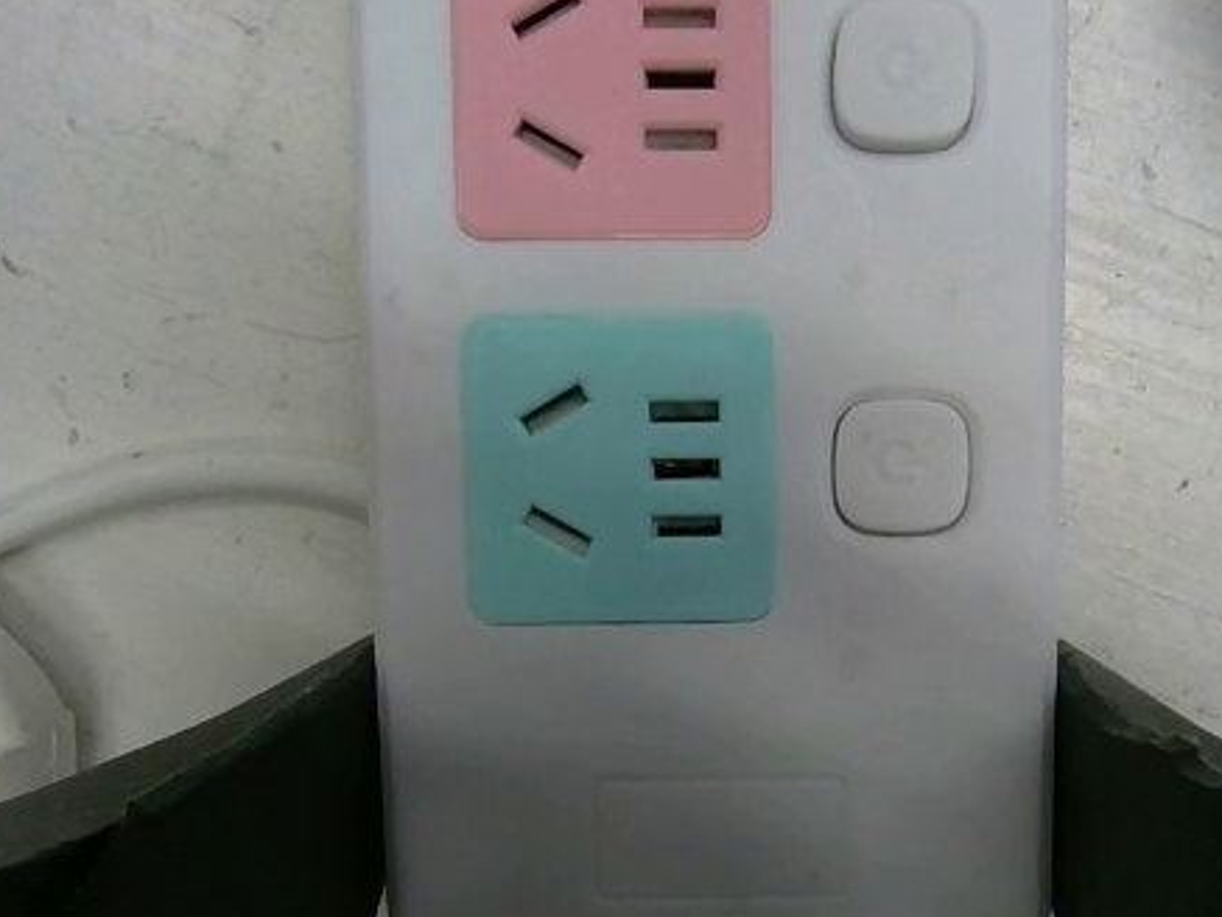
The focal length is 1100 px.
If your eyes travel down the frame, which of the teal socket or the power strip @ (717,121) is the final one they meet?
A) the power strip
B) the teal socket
B)
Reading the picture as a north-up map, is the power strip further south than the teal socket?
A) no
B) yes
A)
